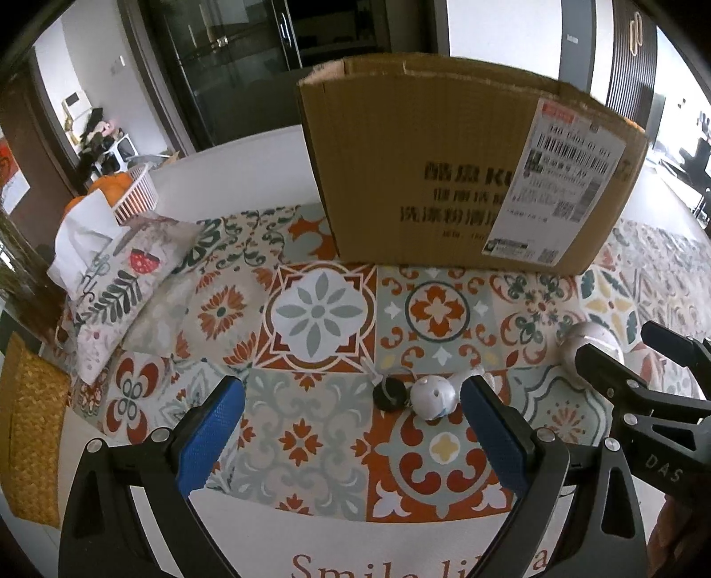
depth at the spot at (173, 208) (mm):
362
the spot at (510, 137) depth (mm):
111
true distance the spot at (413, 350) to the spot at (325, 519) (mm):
129
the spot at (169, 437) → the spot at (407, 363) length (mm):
150
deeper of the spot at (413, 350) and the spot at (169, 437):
spot at (413, 350)
